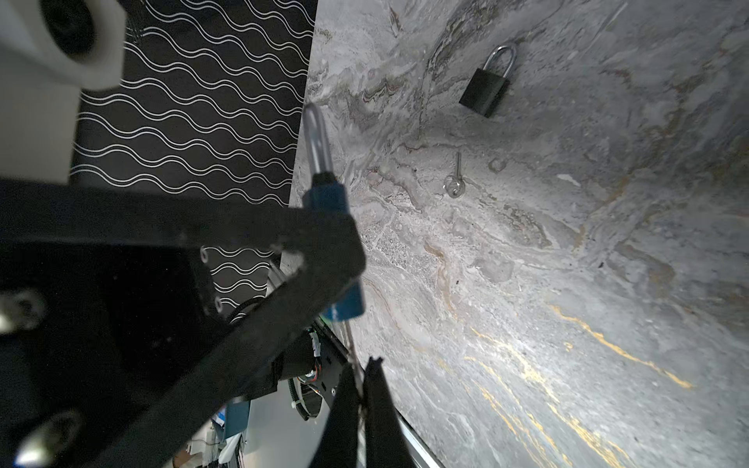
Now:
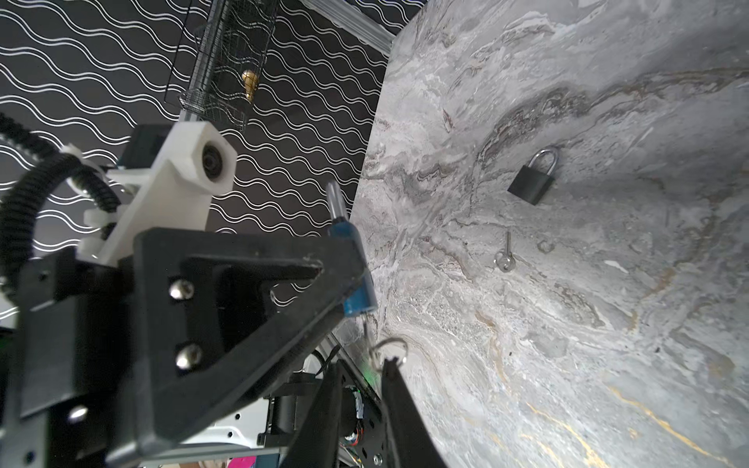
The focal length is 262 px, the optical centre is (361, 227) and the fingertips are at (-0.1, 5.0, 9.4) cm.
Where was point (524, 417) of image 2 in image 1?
[468, 341]
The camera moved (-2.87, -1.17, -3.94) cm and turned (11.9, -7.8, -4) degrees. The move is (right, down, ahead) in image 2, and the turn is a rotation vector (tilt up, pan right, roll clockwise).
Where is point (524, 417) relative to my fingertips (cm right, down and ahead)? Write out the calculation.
Match in image 1: (468, 341)
Lens distortion: small, but non-square pixels can throw off triangulation
Estimated depth ≈ 22.2 cm
Right of the camera ≈ 13.8 cm
Down from the camera ≈ 15.1 cm
From the fingertips = (right, down, depth) - fingertips = (13.8, 15.1, 22.2) - (-0.1, 5.0, 9.4) = (13.9, 10.1, 12.8) cm
Between the fingers? no
